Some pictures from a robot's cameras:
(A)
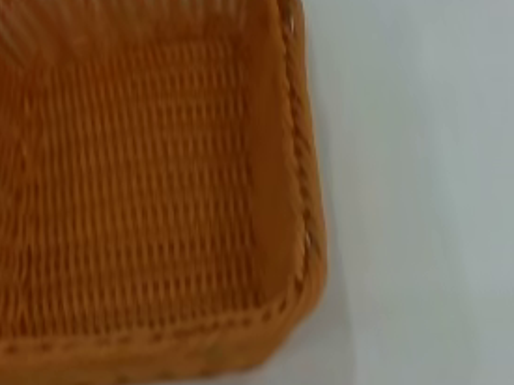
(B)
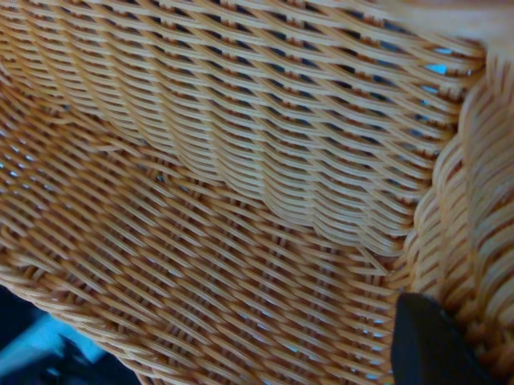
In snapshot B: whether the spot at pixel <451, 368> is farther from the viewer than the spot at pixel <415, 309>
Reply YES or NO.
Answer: NO
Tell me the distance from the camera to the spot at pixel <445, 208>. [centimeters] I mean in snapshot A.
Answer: 58.4
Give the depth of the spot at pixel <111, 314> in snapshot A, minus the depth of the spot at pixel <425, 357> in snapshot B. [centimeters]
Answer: 46.7
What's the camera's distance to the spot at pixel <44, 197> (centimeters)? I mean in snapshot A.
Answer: 61.2
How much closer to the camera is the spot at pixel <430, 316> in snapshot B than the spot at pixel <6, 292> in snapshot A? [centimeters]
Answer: 45.9
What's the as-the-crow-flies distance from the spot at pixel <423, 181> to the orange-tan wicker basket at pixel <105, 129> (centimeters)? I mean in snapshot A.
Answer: 17.9
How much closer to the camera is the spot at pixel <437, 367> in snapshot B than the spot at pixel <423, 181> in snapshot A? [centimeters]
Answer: 50.4
